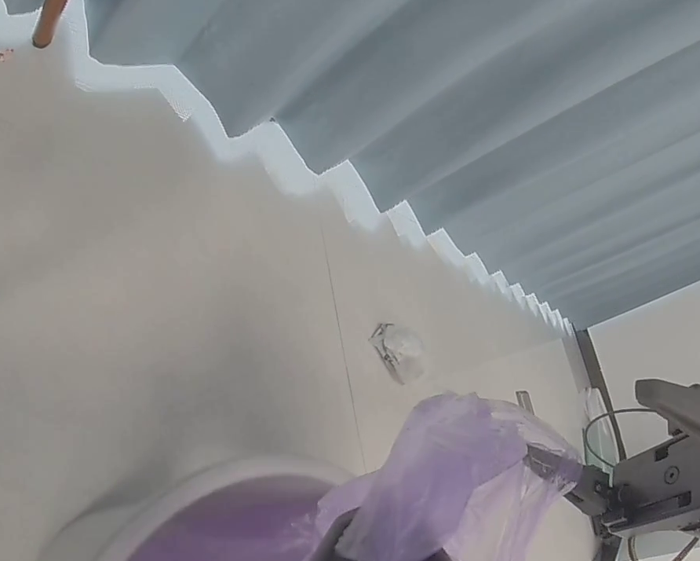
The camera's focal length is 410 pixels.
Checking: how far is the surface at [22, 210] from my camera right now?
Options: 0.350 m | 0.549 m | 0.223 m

0.350 m

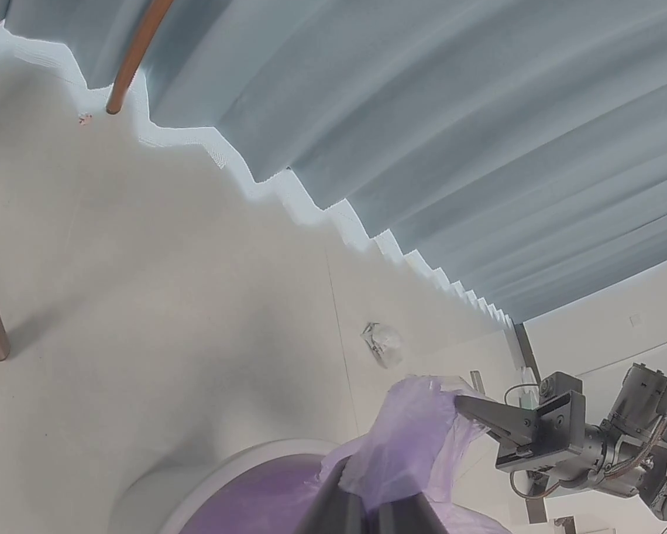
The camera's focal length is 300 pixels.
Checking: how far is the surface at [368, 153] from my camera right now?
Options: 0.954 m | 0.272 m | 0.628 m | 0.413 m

0.628 m

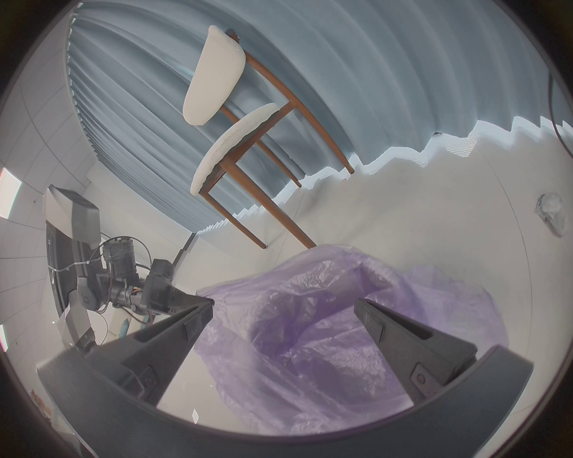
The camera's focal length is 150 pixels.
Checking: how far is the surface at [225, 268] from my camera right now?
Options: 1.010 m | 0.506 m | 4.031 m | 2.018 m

1.010 m

